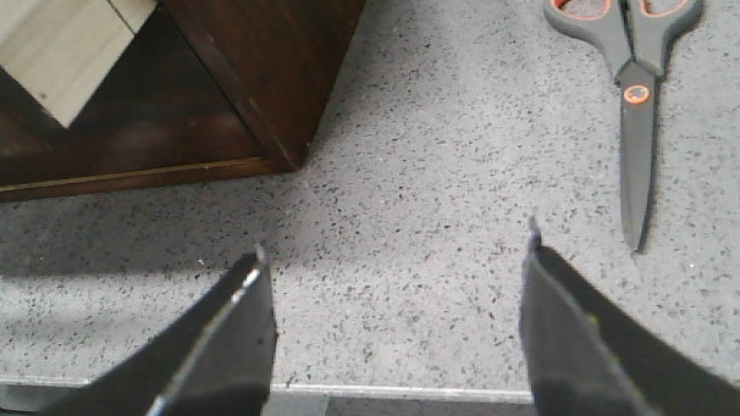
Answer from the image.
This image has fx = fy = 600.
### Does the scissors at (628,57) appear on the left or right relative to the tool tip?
Right

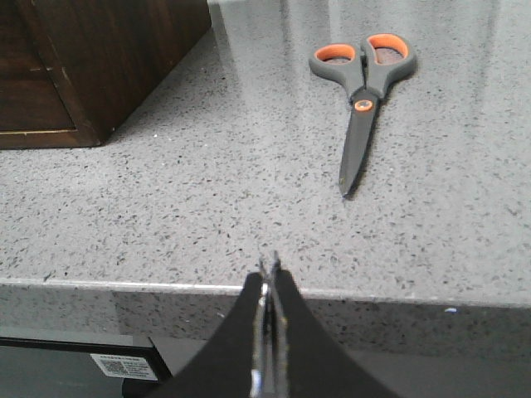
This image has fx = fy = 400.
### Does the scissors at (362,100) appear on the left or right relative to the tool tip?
Right

